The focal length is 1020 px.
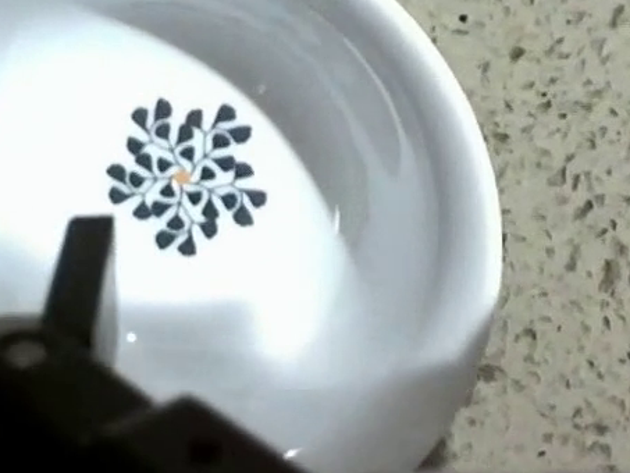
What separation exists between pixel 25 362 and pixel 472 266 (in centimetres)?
12.3

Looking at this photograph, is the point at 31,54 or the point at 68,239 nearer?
the point at 68,239

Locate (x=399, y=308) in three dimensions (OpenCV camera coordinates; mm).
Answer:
(19, 16, 246)

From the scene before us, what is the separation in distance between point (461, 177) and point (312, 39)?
0.05m

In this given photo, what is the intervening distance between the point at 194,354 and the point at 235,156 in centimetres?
5.7

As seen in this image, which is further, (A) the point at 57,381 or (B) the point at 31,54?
(B) the point at 31,54

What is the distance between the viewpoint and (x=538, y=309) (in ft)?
0.90

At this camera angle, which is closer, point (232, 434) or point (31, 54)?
point (232, 434)

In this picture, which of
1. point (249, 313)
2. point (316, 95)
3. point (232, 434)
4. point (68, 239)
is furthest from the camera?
point (249, 313)

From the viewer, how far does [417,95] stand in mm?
207

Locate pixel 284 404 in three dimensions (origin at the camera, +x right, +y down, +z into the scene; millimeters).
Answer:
(-9, 43, 270)

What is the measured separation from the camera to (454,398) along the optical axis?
0.732 ft

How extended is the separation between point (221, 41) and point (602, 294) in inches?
4.56

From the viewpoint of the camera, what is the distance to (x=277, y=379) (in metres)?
0.27

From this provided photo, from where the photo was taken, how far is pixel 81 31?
0.24 metres

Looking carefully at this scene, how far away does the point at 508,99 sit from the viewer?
0.26m

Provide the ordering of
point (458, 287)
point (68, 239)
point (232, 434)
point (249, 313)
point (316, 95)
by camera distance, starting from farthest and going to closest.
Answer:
point (249, 313) > point (316, 95) > point (458, 287) > point (68, 239) > point (232, 434)

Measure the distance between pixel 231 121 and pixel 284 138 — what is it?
0.047 feet

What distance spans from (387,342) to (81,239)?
0.12 metres

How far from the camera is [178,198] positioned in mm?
267

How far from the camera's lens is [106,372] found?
0.11 metres

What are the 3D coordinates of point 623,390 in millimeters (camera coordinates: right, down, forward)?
(78, 39, 280)

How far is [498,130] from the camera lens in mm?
259
